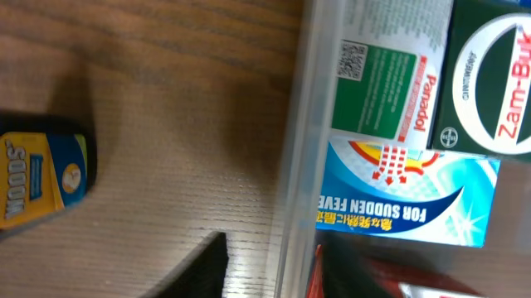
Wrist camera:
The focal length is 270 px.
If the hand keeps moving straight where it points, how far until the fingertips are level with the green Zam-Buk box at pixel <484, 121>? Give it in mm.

32

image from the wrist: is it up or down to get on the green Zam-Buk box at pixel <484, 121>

up

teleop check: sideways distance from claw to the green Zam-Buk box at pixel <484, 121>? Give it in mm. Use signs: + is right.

88

